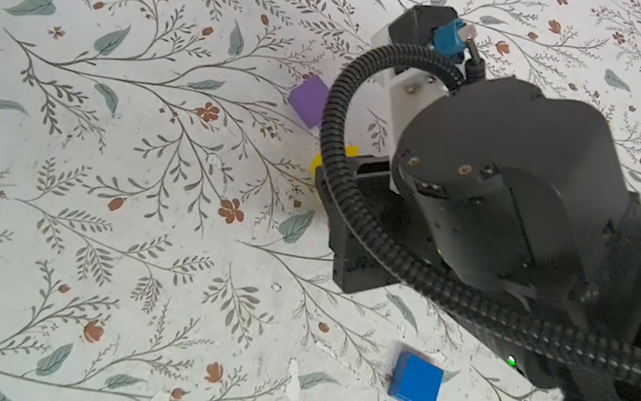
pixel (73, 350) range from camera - 13.1 inches
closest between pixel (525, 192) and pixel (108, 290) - pixel (525, 192)
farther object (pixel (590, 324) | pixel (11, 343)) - pixel (11, 343)
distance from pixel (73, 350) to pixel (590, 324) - 11.7 inches
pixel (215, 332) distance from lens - 14.1 inches
